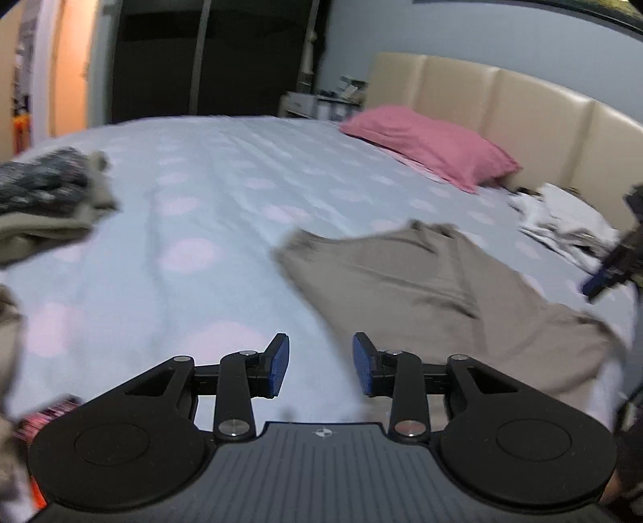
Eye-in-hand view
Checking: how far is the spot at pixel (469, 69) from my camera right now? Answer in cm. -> Close to 104.4 cm.
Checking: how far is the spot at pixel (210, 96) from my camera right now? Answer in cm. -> Close to 191.9 cm.
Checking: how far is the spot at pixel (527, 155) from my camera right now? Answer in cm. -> Close to 93.7 cm.
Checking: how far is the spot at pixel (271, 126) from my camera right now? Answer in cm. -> Close to 117.8 cm.
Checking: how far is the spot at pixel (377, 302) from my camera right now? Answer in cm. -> Close to 31.4 cm.
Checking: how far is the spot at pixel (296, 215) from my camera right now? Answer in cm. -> Close to 46.9 cm.
